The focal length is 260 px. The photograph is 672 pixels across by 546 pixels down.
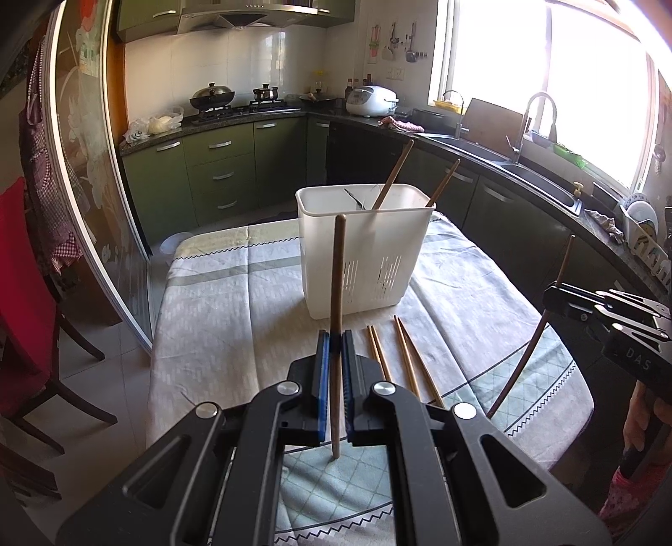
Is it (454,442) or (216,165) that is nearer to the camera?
(454,442)

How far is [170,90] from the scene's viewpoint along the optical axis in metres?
1.260

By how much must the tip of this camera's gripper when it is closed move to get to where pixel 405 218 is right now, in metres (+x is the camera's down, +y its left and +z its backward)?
(-0.093, -0.072, -0.121)

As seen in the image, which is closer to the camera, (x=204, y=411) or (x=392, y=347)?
(x=204, y=411)

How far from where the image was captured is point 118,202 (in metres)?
0.979

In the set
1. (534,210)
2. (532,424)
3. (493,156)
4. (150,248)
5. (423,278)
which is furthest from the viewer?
(150,248)

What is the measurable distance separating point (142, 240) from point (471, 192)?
6.060 feet

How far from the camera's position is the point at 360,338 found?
0.317 m

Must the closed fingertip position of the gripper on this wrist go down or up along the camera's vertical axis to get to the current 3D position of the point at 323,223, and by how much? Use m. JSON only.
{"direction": "up", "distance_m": 0.082}

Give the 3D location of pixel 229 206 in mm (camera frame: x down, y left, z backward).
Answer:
(-487, 737, -1681)

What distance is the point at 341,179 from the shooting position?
1.532 m

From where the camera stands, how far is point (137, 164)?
3.582 feet

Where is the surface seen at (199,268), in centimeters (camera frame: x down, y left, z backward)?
(-1.2, 22.8, -39.9)

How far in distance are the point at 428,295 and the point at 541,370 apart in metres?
0.222

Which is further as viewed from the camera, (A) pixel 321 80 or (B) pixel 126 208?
(A) pixel 321 80

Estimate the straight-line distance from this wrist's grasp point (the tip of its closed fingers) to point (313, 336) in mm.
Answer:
191

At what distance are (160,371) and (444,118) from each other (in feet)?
5.617

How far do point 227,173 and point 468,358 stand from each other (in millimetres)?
1697

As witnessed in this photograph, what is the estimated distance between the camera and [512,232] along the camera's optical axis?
30.09 inches

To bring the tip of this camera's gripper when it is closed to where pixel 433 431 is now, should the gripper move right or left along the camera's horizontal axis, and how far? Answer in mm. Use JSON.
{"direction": "right", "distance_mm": 30}

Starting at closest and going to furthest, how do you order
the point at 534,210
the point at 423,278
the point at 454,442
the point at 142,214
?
the point at 454,442, the point at 423,278, the point at 534,210, the point at 142,214

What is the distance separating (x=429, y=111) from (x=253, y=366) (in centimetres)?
164.8

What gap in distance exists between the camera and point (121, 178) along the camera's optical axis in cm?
108.2

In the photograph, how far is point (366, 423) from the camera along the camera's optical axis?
6.7 cm

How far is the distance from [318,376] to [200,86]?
87.17 inches

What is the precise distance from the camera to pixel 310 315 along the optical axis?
0.331 m

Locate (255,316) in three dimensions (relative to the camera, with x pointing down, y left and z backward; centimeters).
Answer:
(5.5, 10.4, -33.2)
